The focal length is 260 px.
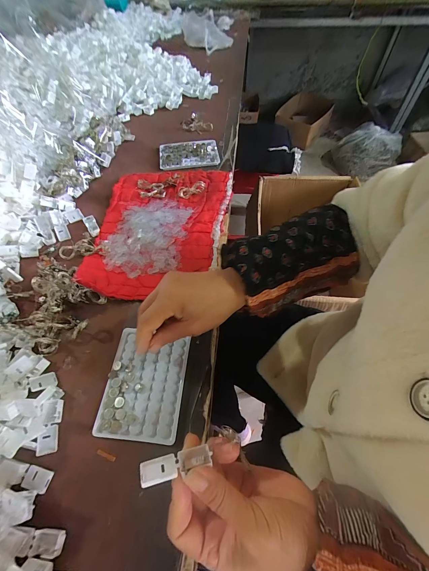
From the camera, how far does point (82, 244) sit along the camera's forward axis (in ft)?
1.434

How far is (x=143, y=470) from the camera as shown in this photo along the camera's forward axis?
0.203 metres

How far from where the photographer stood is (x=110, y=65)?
0.737m

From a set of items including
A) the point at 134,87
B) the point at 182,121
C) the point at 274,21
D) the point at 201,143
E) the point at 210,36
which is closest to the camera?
the point at 201,143

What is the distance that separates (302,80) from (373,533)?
2.478 metres

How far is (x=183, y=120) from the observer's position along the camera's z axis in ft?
2.142

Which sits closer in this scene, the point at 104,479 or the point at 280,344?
the point at 104,479

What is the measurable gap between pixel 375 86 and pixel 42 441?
2.531 meters

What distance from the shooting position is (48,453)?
0.924ft

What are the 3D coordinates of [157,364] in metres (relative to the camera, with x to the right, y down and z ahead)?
(-0.073, 0.102, 0.333)

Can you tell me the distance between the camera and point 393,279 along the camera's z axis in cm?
20.1

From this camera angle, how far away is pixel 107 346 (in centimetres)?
35.4

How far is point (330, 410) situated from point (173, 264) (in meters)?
0.286

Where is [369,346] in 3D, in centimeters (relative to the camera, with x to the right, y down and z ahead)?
(12.2, 4.8, 20.4)

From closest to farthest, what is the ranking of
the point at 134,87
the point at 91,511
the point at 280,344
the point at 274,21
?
the point at 91,511, the point at 280,344, the point at 134,87, the point at 274,21

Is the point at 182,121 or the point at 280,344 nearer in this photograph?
the point at 280,344

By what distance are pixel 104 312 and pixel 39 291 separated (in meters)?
0.089

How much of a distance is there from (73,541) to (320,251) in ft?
1.250

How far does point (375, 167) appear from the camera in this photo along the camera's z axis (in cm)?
159.2

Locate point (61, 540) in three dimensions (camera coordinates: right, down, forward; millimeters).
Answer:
(-143, 238, 242)

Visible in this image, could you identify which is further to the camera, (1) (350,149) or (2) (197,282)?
(1) (350,149)

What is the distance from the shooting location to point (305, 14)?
54.33 inches

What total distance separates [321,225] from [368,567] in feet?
0.970
